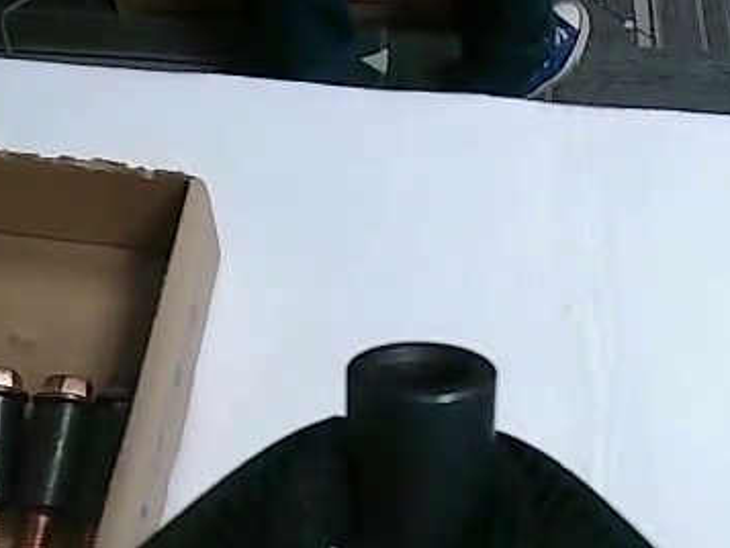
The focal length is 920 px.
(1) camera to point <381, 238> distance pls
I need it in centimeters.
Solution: Roughly 35.9 cm.
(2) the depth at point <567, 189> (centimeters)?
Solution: Roughly 37.1 cm.
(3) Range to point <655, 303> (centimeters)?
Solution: Roughly 34.5 cm.
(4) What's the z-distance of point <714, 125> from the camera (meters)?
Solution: Roughly 0.387 m.
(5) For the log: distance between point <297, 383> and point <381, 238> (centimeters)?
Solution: Roughly 6.8 cm.
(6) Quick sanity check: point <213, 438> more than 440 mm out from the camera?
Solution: Nope.
